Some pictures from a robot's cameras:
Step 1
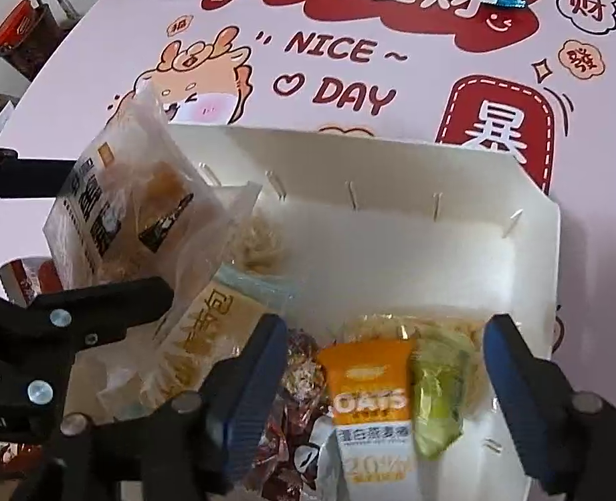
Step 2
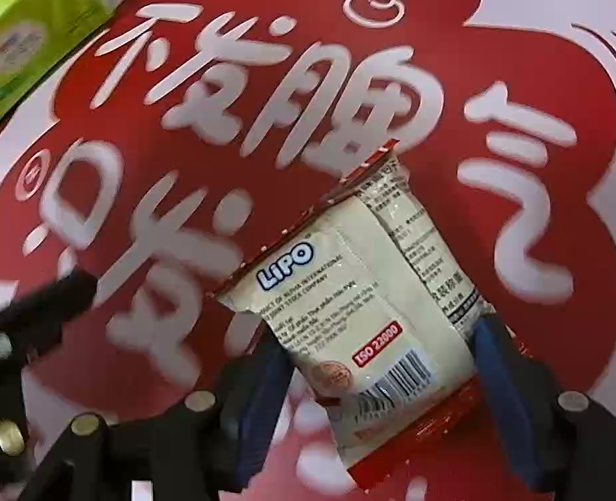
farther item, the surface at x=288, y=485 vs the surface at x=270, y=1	The surface at x=270, y=1
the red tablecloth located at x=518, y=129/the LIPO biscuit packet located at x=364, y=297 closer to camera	The LIPO biscuit packet
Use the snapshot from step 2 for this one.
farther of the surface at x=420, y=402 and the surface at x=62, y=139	The surface at x=62, y=139
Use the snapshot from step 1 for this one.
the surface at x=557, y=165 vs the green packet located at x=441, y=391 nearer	The green packet located at x=441, y=391
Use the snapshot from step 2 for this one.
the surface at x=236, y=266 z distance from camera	6.0 inches
